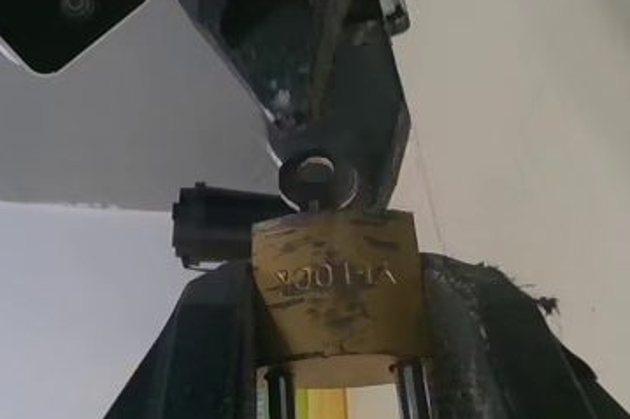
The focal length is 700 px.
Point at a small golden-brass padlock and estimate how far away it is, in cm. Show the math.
Location: (339, 276)
Opposite edges: (335, 213), (346, 386)
Size in the image = √((346 - 335)² + (386 - 213)²) = 173 px
Actual size ≈ 2.4 cm
Depth = focal length · actual size / size in the image = 700 · 2.4 / 173 = 9.7 cm
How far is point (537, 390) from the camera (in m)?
0.07
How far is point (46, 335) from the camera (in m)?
0.81
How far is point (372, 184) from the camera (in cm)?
10.6
